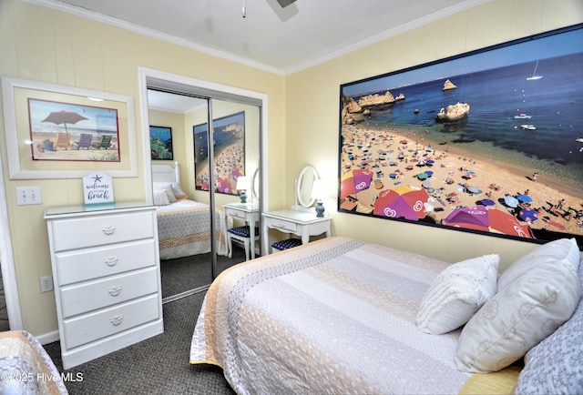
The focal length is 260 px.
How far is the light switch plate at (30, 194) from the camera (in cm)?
191.3
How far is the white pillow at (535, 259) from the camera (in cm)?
118.1
